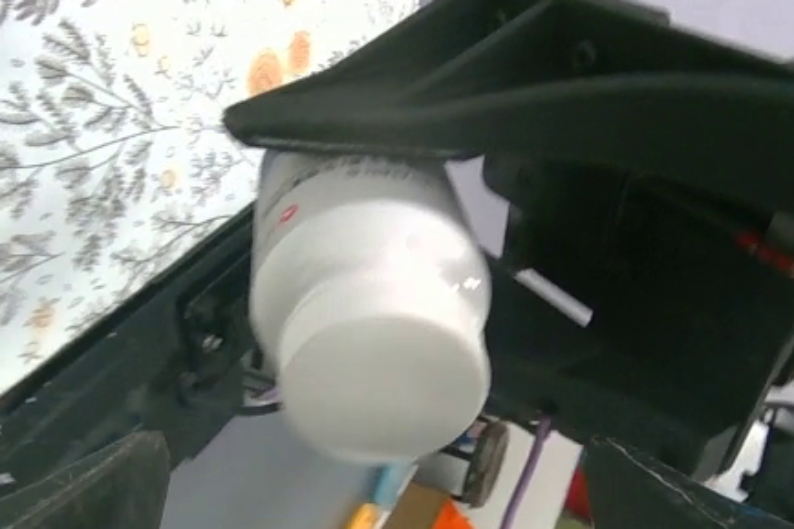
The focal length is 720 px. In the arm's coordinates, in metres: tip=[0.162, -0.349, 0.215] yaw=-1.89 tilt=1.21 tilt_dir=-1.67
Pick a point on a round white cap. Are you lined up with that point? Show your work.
Round white cap: at (383, 352)
Going straight down, the gripper lands at: (376, 450)
Offset right in the picture ≈ -0.003 m
Offset up in the picture ≈ 0.029 m
Picture right, in the arm's axes = (cos(yaw), sin(yaw)) = (cos(-1.89), sin(-1.89)) = (-0.314, -0.949)
Picture up, in the arm's axes = (-sin(yaw), cos(yaw)) = (0.949, -0.314)
Move = offset right × picture right + offset up × picture up = -0.003 × (-0.314, -0.949) + 0.029 × (0.949, -0.314) = (0.028, -0.006) m
Target = tip + move = (0.162, -0.349) + (0.028, -0.006) = (0.190, -0.355) m
Distance to move = √(0.028² + (-0.006)²) = 0.029 m
Lined up (within 0.02 m)? 0.029 ≥ 0.02, so no
